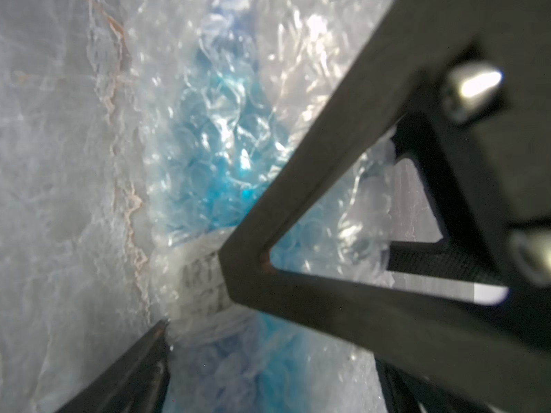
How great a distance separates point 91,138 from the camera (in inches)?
3.60

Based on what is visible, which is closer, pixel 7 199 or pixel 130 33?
pixel 7 199

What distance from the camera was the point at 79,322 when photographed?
0.292 feet

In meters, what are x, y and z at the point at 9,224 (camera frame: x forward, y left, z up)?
(0.078, 0.092, -0.006)

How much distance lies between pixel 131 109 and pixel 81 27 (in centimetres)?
3.2

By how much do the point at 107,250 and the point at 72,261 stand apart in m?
0.012

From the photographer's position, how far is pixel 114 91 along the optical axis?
0.315 ft

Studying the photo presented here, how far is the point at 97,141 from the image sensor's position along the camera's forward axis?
93 mm

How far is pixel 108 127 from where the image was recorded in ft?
0.312

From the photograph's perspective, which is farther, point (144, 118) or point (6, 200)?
point (144, 118)

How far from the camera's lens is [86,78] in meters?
0.091

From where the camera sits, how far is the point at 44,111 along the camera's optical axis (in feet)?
0.273

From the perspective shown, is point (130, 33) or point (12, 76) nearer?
point (12, 76)

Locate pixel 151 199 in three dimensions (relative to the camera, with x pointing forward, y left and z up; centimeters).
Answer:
(10.4, 5.7, 0.3)

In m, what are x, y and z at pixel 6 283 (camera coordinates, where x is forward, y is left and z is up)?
(0.077, 0.092, -0.025)

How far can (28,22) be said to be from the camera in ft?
0.264

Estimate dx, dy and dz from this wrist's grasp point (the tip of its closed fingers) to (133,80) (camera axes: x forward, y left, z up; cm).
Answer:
(0.4, 6.1, 10.1)

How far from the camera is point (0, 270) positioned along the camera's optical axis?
7.7cm

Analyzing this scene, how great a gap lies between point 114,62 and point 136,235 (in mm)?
70

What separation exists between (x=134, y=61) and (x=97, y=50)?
0.013 meters

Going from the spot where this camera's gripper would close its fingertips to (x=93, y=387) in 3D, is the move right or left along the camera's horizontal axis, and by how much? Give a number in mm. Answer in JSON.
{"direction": "left", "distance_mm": 47}

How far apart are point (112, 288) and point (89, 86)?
0.078 metres

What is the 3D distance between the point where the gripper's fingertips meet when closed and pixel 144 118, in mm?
104

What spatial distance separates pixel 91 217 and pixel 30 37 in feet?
0.209
